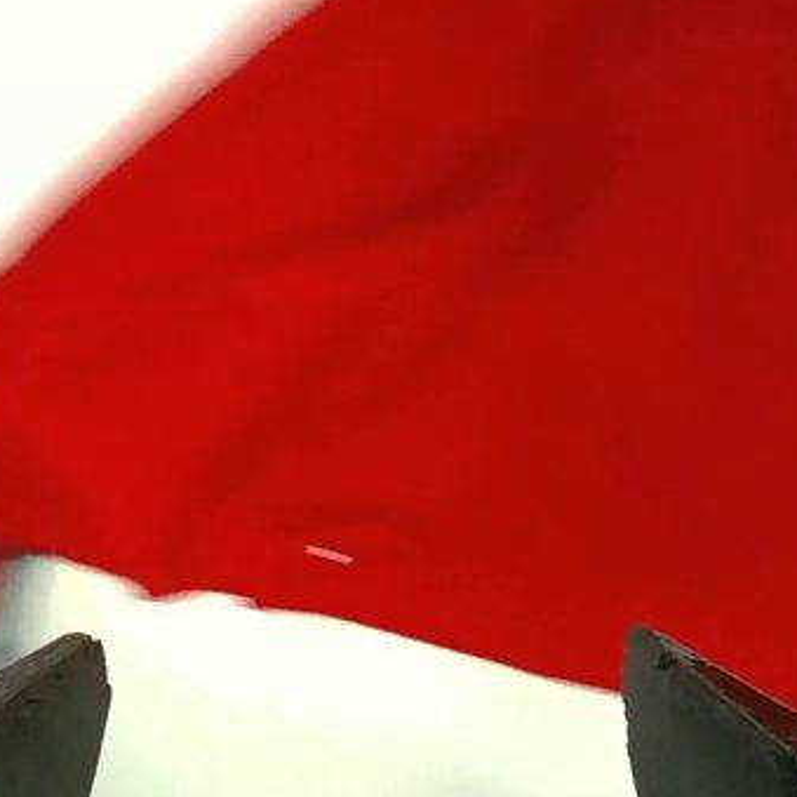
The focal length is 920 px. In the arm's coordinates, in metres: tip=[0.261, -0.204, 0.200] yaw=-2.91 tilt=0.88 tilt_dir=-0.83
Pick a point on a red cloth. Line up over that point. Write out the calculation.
Red cloth: at (516, 295)
Spot straight below the gripper: (646, 530)
Error right in the image ≈ -0.044 m
Error up in the image ≈ 0.077 m
Image right, in the arm's axes = (cos(yaw), sin(yaw)) = (cos(-2.91), sin(-2.91)) = (-0.973, -0.230)
Image up, in the arm's axes = (-sin(yaw), cos(yaw)) = (0.230, -0.973)
Move = error right * image right + error up * image up = -0.044 * (-0.973, -0.230) + 0.077 * (0.230, -0.973) = (0.061, -0.065) m
Goal = tip + move = (0.261, -0.204) + (0.061, -0.065) = (0.322, -0.269) m
Distance to move = sqrt(0.061^2 + (-0.065)^2) = 0.089 m
Lined up to begin with (within 0.02 m)? 0.089 >= 0.02, so no
